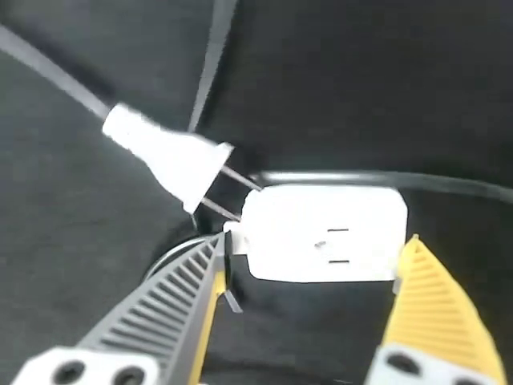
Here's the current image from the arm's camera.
(1) To grasp the white outlet socket near (325, 233), what opening width is needed?
Solution: In reality, the white outlet socket near (325, 233) is 0.033 metres wide.
(2) Compute the real length of the white outlet socket near (325, 233).
Solution: Along its longest axis, the white outlet socket near (325, 233) measures 0.054 metres.
